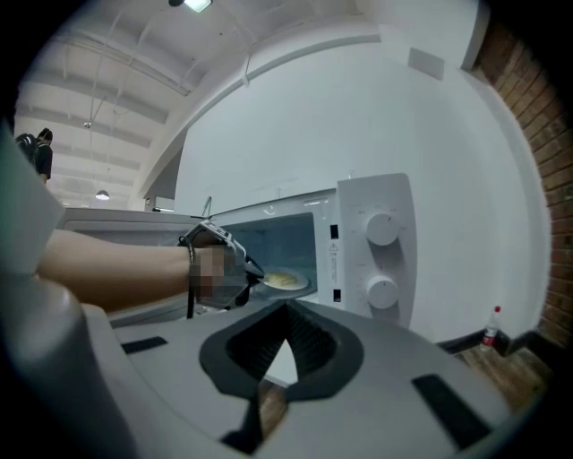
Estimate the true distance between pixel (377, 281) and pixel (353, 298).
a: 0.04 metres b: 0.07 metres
a: 0.04 metres
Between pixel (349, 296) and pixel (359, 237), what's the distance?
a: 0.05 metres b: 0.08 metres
b: 0.08 metres
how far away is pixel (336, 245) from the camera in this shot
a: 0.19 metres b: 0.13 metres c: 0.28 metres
a: 0.19 metres
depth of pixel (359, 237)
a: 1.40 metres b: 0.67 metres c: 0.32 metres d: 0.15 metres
d: 0.15 metres
